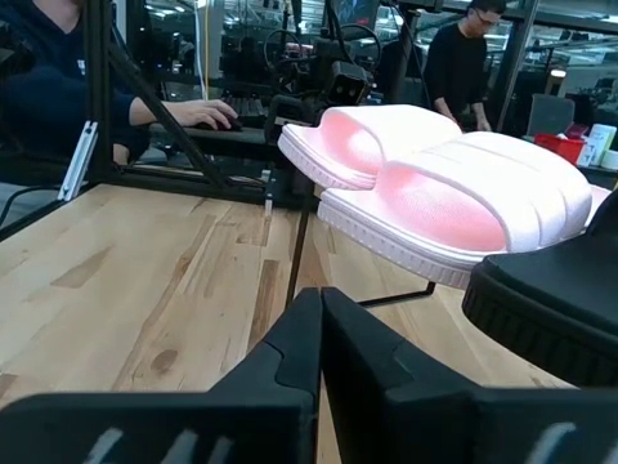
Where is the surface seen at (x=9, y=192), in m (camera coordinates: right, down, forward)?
(-0.467, -0.061, 0.620)

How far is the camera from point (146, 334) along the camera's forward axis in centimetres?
36.7

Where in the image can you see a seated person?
[19, 77]

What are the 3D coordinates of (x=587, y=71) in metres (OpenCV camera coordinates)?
(2.389, -1.379, 3.698)

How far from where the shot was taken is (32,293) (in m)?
0.395

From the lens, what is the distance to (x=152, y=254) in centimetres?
51.1

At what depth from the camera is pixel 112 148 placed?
0.728m

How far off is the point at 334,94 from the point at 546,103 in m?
3.652

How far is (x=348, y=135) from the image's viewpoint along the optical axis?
12.86 inches

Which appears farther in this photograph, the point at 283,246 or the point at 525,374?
the point at 283,246

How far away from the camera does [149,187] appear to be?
75.0cm

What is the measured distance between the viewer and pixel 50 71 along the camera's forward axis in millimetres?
688

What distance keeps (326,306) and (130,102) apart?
747 mm

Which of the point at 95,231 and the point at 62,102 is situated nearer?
the point at 95,231

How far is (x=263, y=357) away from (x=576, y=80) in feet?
14.829

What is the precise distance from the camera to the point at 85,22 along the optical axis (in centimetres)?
63.9

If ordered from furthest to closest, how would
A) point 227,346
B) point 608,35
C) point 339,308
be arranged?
point 608,35 → point 227,346 → point 339,308

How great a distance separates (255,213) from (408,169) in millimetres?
476
